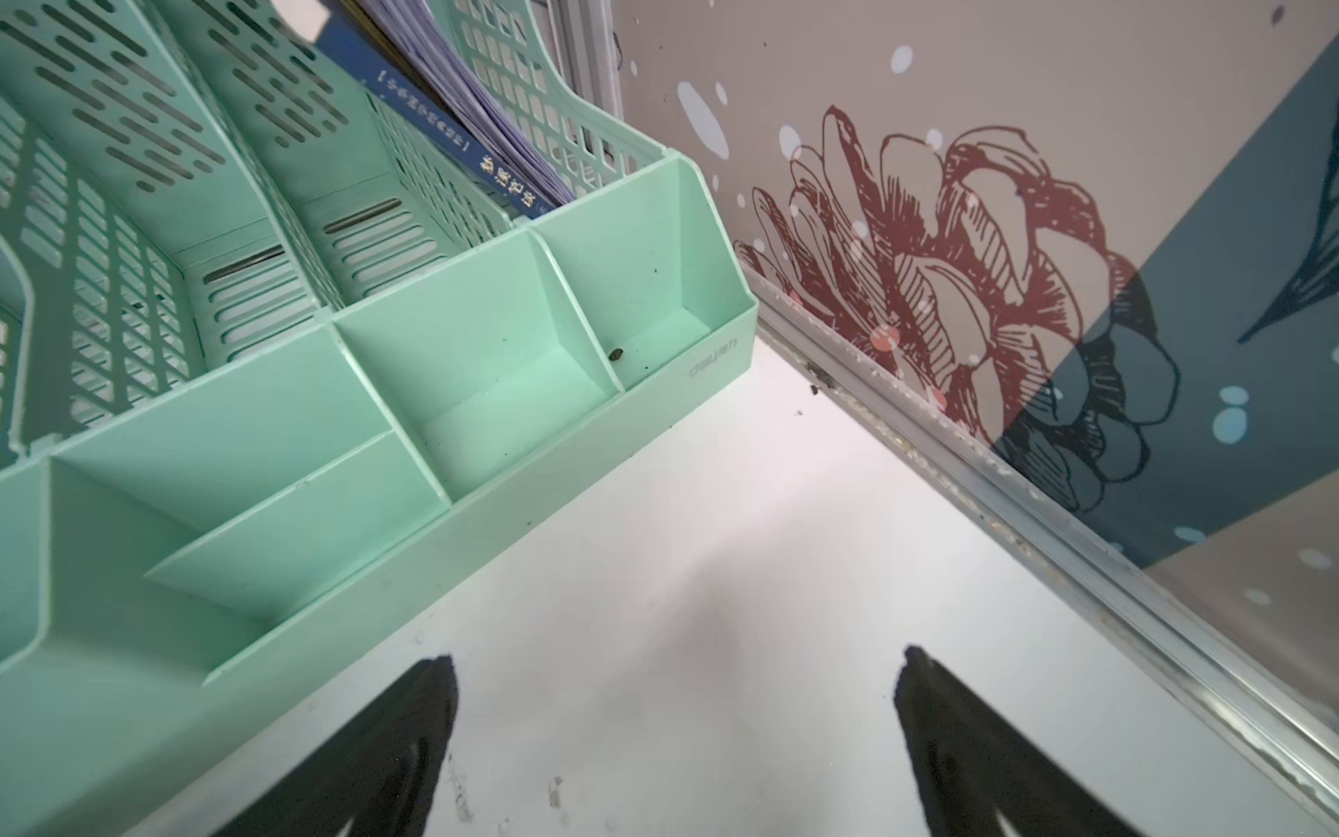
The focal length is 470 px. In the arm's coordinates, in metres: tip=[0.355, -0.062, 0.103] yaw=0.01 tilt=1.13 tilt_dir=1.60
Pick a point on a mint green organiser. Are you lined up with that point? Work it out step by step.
Mint green organiser: pixel (314, 388)
Going straight down, the gripper lands at: (682, 737)
Gap right in the picture ≈ -0.134 m
Gap up in the picture ≈ 0.094 m
Picture right, in the arm's axes = (cos(yaw), sin(yaw)) = (cos(0.01), sin(0.01)) = (1.000, 0.010)
Picture up, in the arm's axes = (-sin(yaw), cos(yaw)) = (-0.010, 1.000)
Move = gap right · picture right + gap up · picture up = -0.134 · (1.000, 0.010) + 0.094 · (-0.010, 1.000) = (-0.135, 0.093) m
Goal = tip + move = (0.355, -0.062) + (-0.135, 0.093) = (0.220, 0.031) m
Distance to move = √((-0.135)² + 0.093²) = 0.164 m
Lined up (within 0.02 m)? 0.164 ≥ 0.02, so no
